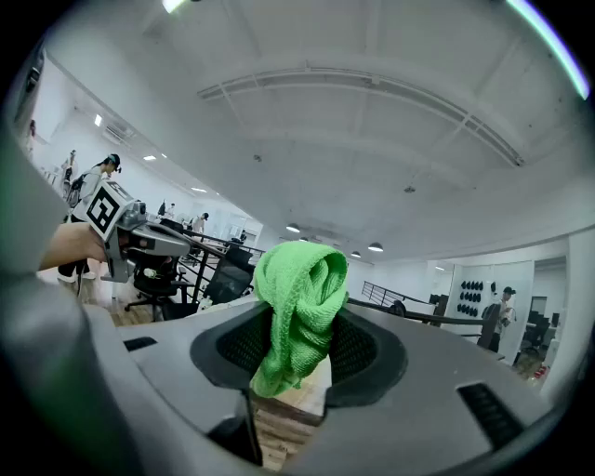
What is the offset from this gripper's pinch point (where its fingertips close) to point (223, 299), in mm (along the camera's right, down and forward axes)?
(-741, 600, 1131)

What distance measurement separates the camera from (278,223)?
251.45 inches

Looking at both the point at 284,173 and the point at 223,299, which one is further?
the point at 284,173

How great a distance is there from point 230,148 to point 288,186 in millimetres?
1924

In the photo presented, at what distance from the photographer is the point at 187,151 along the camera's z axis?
2229mm

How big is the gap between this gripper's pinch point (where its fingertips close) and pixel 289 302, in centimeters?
3.6

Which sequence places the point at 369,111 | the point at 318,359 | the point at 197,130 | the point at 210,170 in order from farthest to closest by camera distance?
the point at 210,170 > the point at 197,130 > the point at 369,111 > the point at 318,359

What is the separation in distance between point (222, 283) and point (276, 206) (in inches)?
163.26

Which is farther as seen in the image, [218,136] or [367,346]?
[218,136]

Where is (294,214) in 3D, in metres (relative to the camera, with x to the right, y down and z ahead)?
(-0.173, -0.799, 5.534)

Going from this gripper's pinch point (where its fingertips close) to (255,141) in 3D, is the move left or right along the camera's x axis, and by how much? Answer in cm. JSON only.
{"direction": "left", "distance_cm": 95.4}

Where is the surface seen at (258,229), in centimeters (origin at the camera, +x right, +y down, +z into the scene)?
(-186.8, -24.9, 649.3)

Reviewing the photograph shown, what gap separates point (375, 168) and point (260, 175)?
2.916 m

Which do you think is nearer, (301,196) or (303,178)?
(303,178)

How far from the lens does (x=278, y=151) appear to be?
115.37 inches

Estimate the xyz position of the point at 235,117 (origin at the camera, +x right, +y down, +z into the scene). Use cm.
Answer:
(-122.6, -228.0, 214.9)

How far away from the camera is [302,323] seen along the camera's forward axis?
0.074m

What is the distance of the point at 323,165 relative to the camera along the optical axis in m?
3.114

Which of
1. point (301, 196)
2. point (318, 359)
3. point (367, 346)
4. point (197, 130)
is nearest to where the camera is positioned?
point (367, 346)

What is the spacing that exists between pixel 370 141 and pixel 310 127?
1.145 meters

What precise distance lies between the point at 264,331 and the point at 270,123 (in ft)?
10.414

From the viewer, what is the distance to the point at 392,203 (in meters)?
3.467

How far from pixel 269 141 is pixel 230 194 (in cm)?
236.0

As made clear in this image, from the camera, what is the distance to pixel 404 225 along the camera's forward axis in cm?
392.2

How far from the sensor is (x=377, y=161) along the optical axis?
2.504 m

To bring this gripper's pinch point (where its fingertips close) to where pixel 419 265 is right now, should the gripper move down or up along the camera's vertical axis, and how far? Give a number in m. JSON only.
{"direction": "down", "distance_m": 0.921}

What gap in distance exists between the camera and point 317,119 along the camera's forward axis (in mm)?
2061
